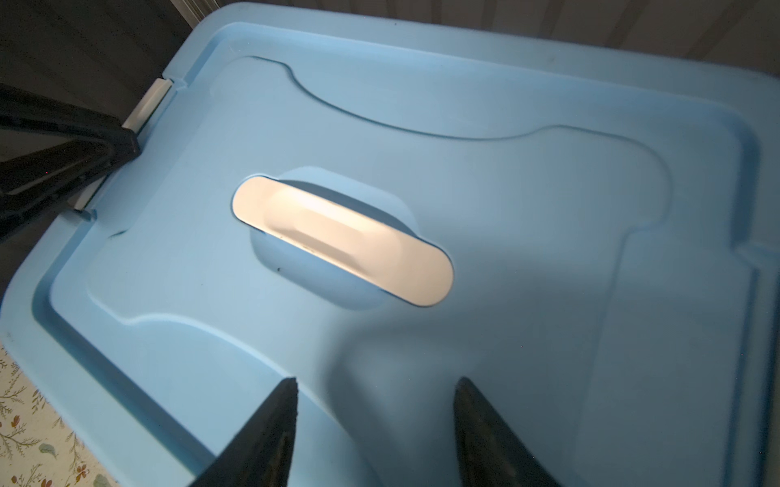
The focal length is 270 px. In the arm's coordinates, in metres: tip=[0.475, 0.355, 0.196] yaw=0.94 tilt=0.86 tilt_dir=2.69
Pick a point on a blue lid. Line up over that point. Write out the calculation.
Blue lid: at (583, 169)
Where the gripper would land: (376, 390)
Gap right in the picture ~ 0.087 m
Gap up in the picture ~ 0.075 m
Picture right, in the arm's axes = (cos(yaw), sin(yaw)) = (cos(0.94), sin(0.94)) = (0.590, 0.808)
Picture up, in the arm's axes = (-sin(yaw), cos(yaw)) = (-0.808, 0.590)
Move = gap right * picture right + gap up * picture up = 0.087 * (0.590, 0.808) + 0.075 * (-0.808, 0.590) = (-0.009, 0.115) m
New position = tip + move = (0.475, 0.355) + (-0.009, 0.115) = (0.466, 0.470) m
Length of the move = sqrt((-0.009)**2 + 0.115**2) = 0.115 m
Lined up already (within 0.02 m)? 0.115 >= 0.02, so no
